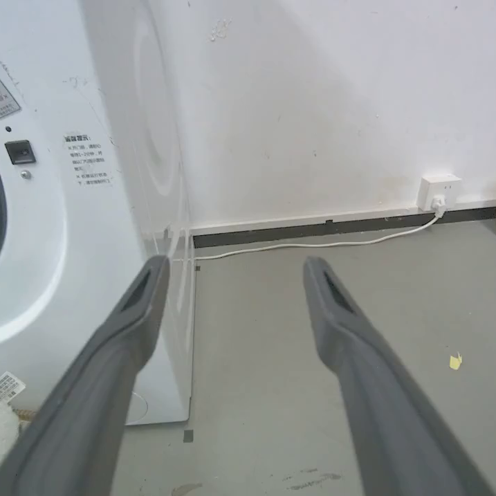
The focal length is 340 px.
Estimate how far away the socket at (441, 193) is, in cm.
87.6
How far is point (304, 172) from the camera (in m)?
0.89
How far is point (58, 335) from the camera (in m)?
0.42
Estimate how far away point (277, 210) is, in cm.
94.2
